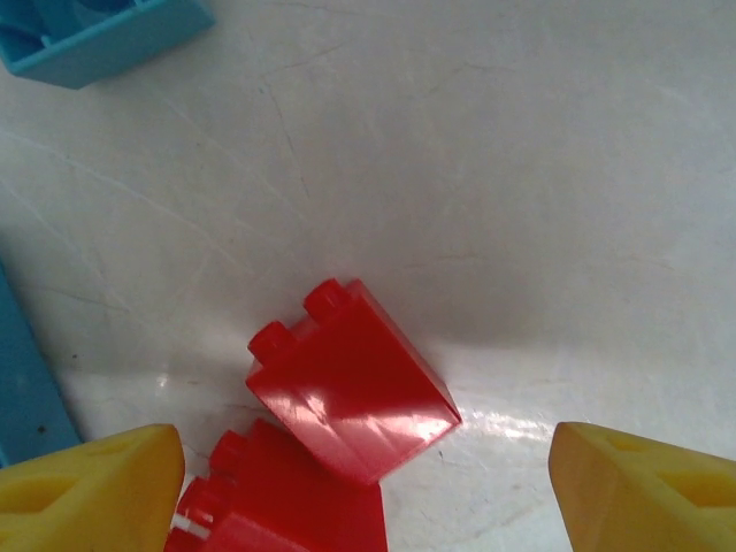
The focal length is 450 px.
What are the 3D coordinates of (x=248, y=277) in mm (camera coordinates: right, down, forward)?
(-26, 0, 105)

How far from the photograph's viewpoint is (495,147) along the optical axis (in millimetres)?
100

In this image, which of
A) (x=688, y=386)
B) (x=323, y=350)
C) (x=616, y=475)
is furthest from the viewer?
(x=688, y=386)

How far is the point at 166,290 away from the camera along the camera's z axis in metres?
0.105

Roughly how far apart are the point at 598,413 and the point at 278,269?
0.302 feet

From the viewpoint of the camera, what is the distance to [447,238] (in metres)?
0.105

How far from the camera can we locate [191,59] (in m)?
0.092

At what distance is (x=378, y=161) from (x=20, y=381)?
0.297ft

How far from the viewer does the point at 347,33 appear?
9.3 cm

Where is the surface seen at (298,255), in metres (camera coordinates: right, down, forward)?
(-0.015, -0.005, 0.104)

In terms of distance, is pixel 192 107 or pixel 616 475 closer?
pixel 616 475

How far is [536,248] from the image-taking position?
107 mm

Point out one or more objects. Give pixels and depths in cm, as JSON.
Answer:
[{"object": "red brick", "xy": [351, 392], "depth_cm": 9.5}]

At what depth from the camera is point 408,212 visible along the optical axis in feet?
0.338

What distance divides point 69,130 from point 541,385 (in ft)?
0.412

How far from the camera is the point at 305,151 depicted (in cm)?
9.8

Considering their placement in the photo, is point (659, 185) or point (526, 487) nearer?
point (659, 185)

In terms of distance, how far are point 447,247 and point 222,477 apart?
7.0cm
